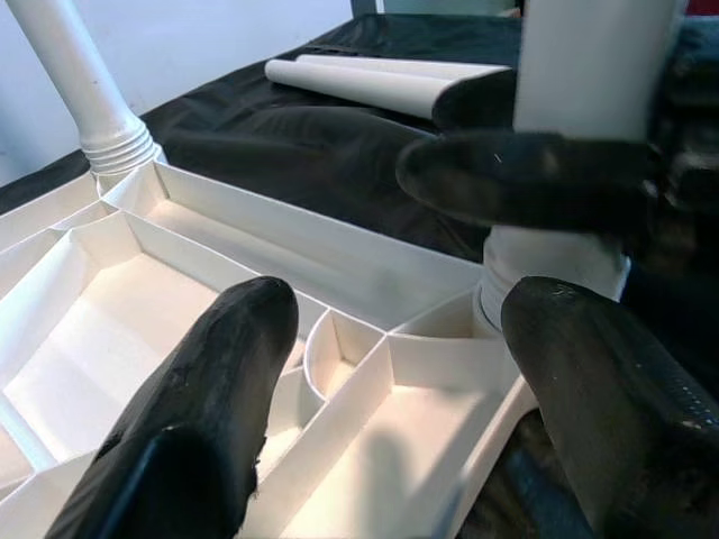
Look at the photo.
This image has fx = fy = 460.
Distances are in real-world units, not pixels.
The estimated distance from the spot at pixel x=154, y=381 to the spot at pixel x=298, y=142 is 34.3 cm.
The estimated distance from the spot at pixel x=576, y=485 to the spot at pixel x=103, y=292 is 26.9 cm.
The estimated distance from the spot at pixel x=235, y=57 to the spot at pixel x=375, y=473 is 58.4 cm.
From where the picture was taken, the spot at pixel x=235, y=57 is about 59.4 cm away.
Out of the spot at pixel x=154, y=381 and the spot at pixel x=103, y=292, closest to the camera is the spot at pixel x=154, y=381.
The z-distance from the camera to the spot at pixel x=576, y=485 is 7.2 cm.
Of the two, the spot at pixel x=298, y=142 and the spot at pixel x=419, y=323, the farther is the spot at pixel x=298, y=142.
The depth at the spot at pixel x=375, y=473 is 15.8 cm.
